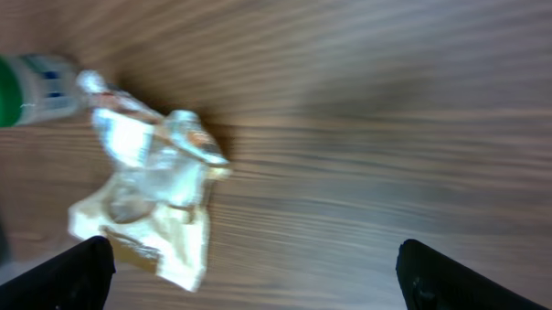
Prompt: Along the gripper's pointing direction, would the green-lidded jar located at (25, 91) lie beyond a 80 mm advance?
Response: Yep

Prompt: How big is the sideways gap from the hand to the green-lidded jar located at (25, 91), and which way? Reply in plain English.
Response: For the fingers to line up with the green-lidded jar located at (25, 91), the hand should shift 0.207 m to the left.

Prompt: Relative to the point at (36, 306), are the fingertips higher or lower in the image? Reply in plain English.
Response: In the image, the fingertips appear higher than the point at (36, 306).

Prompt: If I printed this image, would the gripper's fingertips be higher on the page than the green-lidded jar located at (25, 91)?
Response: Nope.

